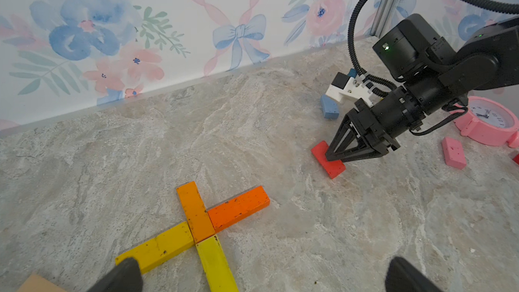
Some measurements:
Query: How far from the tips of my gripper is the wood block seen at (253,200) (centimetres)?
Result: 29 cm
